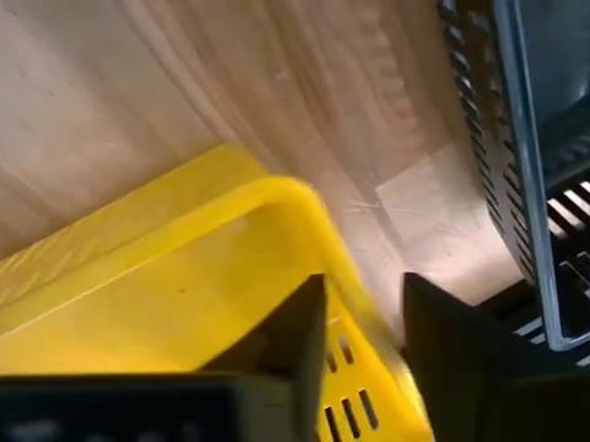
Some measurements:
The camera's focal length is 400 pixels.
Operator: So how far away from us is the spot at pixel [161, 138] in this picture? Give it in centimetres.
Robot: 11.3 cm
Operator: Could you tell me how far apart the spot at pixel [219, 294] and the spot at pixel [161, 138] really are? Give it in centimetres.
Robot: 5.7 cm
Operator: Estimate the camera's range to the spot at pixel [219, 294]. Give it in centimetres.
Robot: 14.2 cm
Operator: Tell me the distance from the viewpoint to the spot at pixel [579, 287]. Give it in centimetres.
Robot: 11.6 cm
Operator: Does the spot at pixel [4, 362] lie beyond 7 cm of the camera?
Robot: yes
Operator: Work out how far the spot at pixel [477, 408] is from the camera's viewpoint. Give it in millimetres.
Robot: 61 mm
